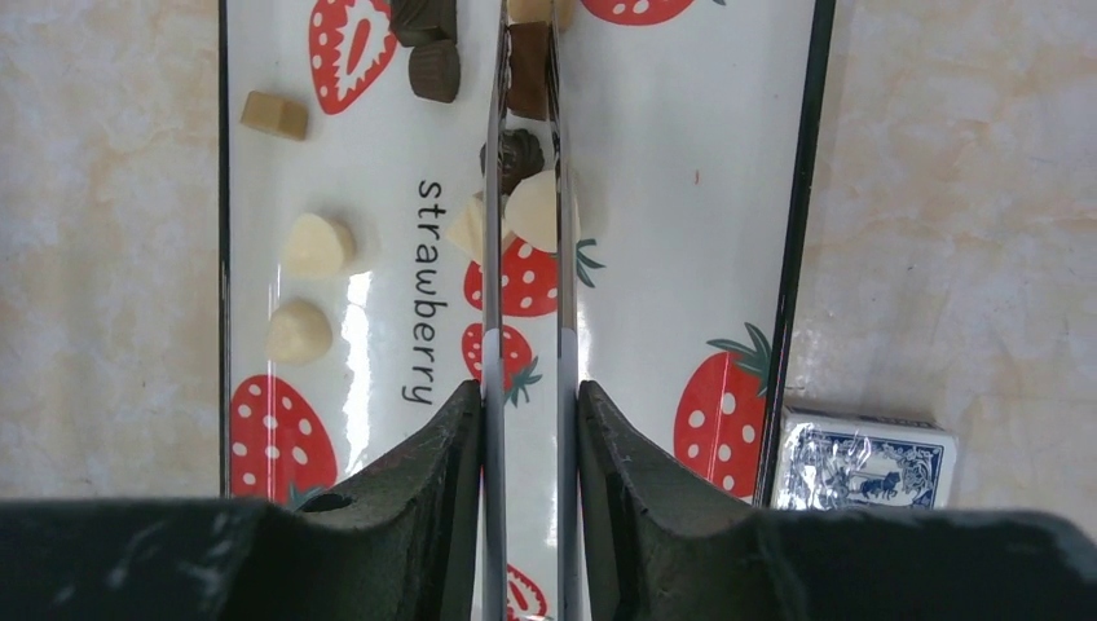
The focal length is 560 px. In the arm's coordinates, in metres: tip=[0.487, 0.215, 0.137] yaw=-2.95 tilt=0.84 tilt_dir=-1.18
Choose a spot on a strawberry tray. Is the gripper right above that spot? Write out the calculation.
Strawberry tray: pixel (672, 168)
Where the gripper would land: (588, 347)
Offset right in the image ≈ 0.036 m
Offset up in the image ≈ 0.077 m
Image right, in the arm's axes = (cos(yaw), sin(yaw)) = (cos(-2.95), sin(-2.95)) = (-0.982, -0.190)
Image up, in the arm's axes = (-sin(yaw), cos(yaw)) = (0.190, -0.982)
Move = offset right × image right + offset up × image up = 0.036 × (-0.982, -0.190) + 0.077 × (0.190, -0.982) = (-0.021, -0.082) m
Target = tip + move = (0.487, 0.215) + (-0.021, -0.082) = (0.466, 0.133) m
Length of the move = √((-0.021)² + (-0.082)²) = 0.085 m
Lined up (within 0.02 m)? 0.085 ≥ 0.02, so no
